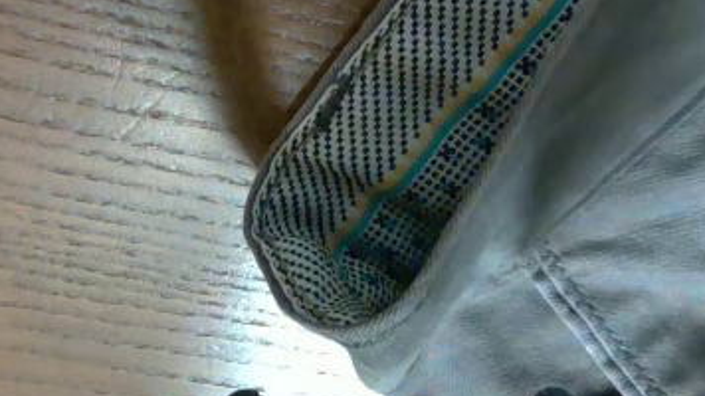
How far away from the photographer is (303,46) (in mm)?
107

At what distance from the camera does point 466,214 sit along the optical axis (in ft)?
0.384

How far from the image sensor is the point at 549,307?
0.426 ft

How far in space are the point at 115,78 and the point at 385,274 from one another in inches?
2.37

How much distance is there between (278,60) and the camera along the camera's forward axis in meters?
0.108

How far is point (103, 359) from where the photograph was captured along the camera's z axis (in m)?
0.138

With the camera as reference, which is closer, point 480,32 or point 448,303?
point 480,32

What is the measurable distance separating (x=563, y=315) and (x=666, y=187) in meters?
0.033

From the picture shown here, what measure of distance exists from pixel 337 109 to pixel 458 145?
0.075 ft

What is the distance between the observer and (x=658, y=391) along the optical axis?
0.455 feet

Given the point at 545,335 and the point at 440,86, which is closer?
the point at 440,86

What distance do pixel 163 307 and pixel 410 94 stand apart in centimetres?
6.6

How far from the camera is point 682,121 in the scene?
0.372ft

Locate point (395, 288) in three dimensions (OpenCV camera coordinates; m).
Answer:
(0.009, 0.018, 0.128)

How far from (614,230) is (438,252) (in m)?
0.036

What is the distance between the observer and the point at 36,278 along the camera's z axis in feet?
0.420

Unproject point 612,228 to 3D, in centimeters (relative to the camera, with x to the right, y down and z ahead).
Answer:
(5.1, 0.6, 12.3)

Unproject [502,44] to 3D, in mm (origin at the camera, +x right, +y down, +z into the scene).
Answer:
(26, -26, 108)

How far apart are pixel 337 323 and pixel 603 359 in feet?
0.194

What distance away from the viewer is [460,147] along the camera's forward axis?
116mm
